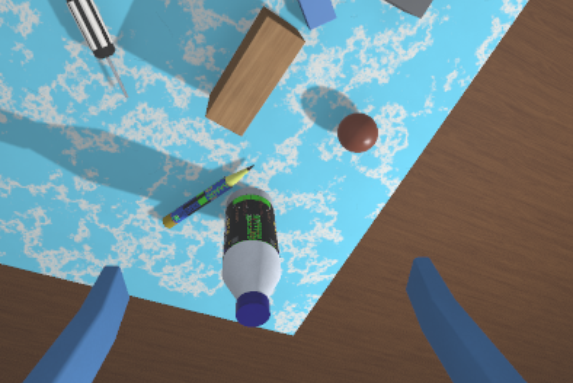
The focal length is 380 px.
vertical distance from gripper axis to the screwdriver at x=93, y=28 (tool frame), in inches? Answer: up 1.2 inches
My fingers vs the ball at x=357, y=133: how far apart, left to right, in inches? Answer: right 3.7 inches
Which way is the surface at x=304, y=146 from the gripper, left or right? Answer: right
hmm, the bottle at x=250, y=254... left of my hand or right? Answer: left
How deep is the block at x=314, y=2 relative to the fingertips, in the gripper's pointing direction, in inches? Answer: 10.5 inches
